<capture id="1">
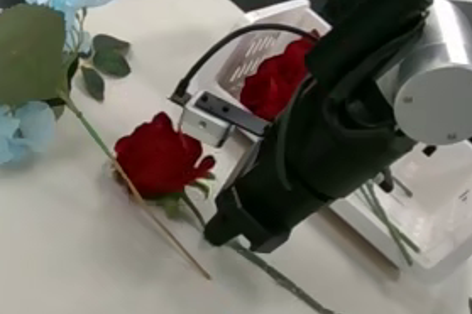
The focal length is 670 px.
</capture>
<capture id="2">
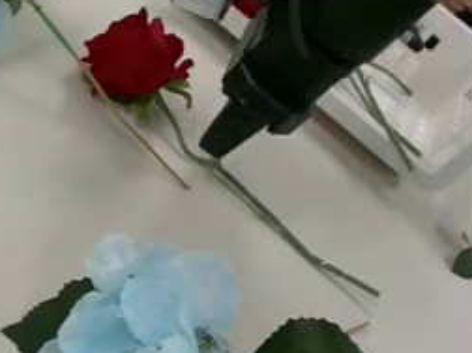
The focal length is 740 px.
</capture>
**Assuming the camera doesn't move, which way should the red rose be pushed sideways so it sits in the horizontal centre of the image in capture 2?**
right

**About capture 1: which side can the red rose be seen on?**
left

